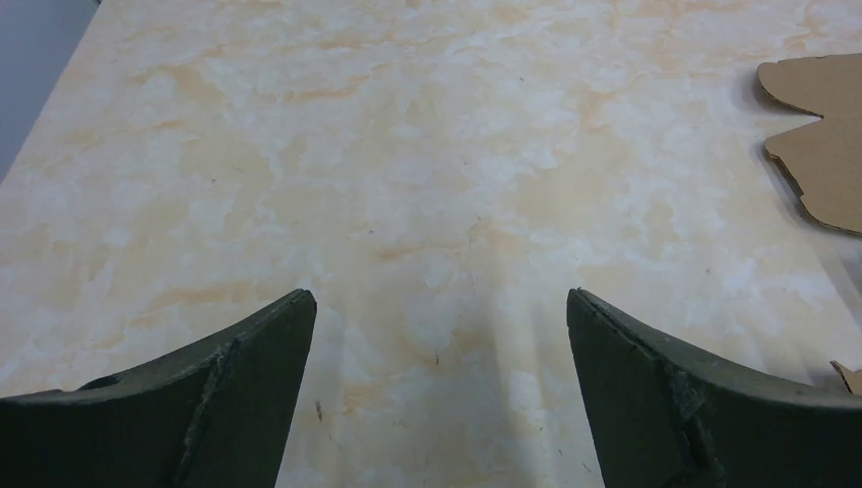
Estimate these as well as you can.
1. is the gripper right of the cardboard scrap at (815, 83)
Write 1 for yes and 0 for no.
0
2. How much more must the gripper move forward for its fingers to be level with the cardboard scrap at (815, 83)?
About 16.4 centimeters.
